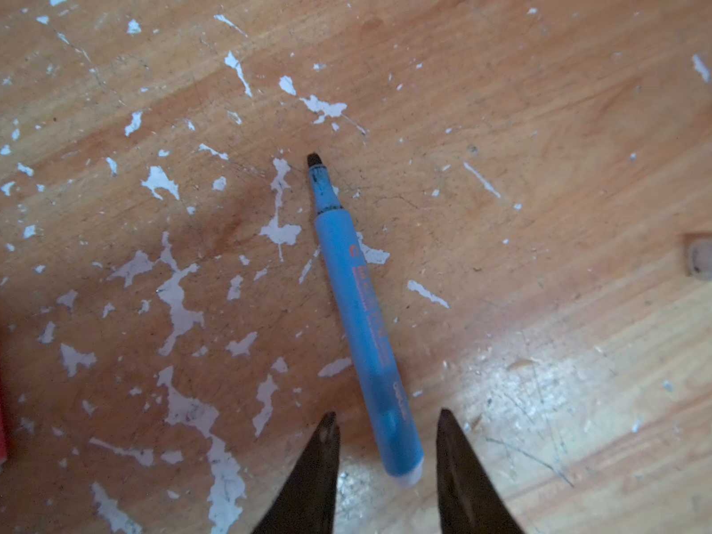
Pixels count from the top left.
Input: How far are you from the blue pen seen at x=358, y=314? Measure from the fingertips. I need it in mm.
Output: 36 millimeters
